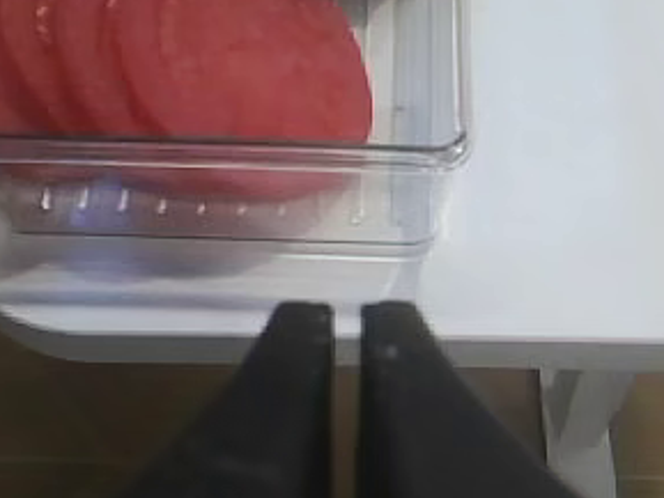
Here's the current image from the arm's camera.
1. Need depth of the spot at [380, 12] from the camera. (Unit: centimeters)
Roughly 34.9cm.
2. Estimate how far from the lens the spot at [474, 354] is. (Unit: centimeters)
Roughly 30.2cm from the viewpoint.
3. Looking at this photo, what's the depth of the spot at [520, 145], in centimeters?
It's about 32.5cm away.
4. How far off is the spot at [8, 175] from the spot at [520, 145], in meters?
approx 0.143m
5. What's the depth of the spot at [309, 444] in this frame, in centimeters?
About 9.4cm from the camera.
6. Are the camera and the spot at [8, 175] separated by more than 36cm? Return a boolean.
false
